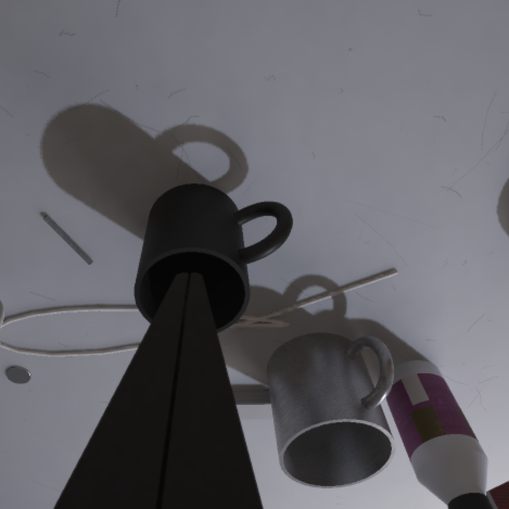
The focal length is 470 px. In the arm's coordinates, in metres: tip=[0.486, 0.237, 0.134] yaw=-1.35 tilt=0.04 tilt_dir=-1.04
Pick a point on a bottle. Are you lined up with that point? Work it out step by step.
Bottle: at (441, 442)
Going straight down, the gripper lands at: (198, 90)
Offset right in the picture ≈ 0.184 m
Offset up in the picture ≈ -0.253 m
Picture right, in the arm's axes = (cos(yaw), sin(yaw)) = (cos(-1.35), sin(-1.35)) = (0.219, -0.976)
Picture up, in the arm's axes = (-sin(yaw), cos(yaw)) = (0.976, 0.219)
Move = offset right × picture right + offset up × picture up = 0.184 × (0.219, -0.976) + (-0.253) × (0.976, 0.219) = (-0.207, -0.235) m
Goal = tip + move = (0.486, 0.237) + (-0.207, -0.235) = (0.279, 0.002) m
Length of the move = √((-0.207)² + (-0.235)²) = 0.313 m
Lined up (within 0.02 m)? 0.313 ≥ 0.02, so no
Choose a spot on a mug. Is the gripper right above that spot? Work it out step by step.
Mug: at (208, 232)
Going straight down, the gripper lands at: (198, 90)
Offset right in the picture ≈ 0.005 m
Offset up in the picture ≈ -0.067 m
Picture right, in the arm's axes = (cos(yaw), sin(yaw)) = (cos(-1.35), sin(-1.35)) = (0.219, -0.976)
Picture up, in the arm's axes = (-sin(yaw), cos(yaw)) = (0.976, 0.219)
Move = offset right × picture right + offset up × picture up = 0.005 × (0.219, -0.976) + (-0.067) × (0.976, 0.219) = (-0.064, -0.020) m
Goal = tip + move = (0.486, 0.237) + (-0.064, -0.020) = (0.422, 0.217) m
Length of the move = √((-0.064)² + (-0.020)²) = 0.067 m
Lined up (within 0.02 m)? 0.067 ≥ 0.02, so no
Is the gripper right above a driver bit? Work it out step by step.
Driver bit: at (67, 240)
Going straight down, the gripper lands at: (198, 90)
Offset right in the picture ≈ -0.100 m
Offset up in the picture ≈ -0.109 m
Picture right, in the arm's axes = (cos(yaw), sin(yaw)) = (cos(-1.35), sin(-1.35)) = (0.219, -0.976)
Picture up, in the arm's axes = (-sin(yaw), cos(yaw)) = (0.976, 0.219)
Move = offset right × picture right + offset up × picture up = -0.100 × (0.219, -0.976) + (-0.109) × (0.976, 0.219) = (-0.128, 0.074) m
Goal = tip + move = (0.486, 0.237) + (-0.128, 0.074) = (0.358, 0.311) m
Length of the move = √((-0.128)² + 0.074²) = 0.148 m
Lined up (within 0.02 m)? 0.148 ≥ 0.02, so no
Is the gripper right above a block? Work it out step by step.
Block: at (253, 404)
Going straight down, the gripper lands at: (198, 90)
Offset right in the picture ≈ 0.043 m
Offset up in the picture ≈ -0.286 m
Picture right, in the arm's axes = (cos(yaw), sin(yaw)) = (cos(-1.35), sin(-1.35)) = (0.219, -0.976)
Picture up, in the arm's axes = (-sin(yaw), cos(yaw)) = (0.976, 0.219)
Move = offset right × picture right + offset up × picture up = 0.043 × (0.219, -0.976) + (-0.286) × (0.976, 0.219) = (-0.270, -0.105) m
Goal = tip + move = (0.486, 0.237) + (-0.270, -0.105) = (0.216, 0.132) m
Length of the move = √((-0.270)² + (-0.105)²) = 0.290 m
Lined up (within 0.02 m)? 0.290 ≥ 0.02, so no
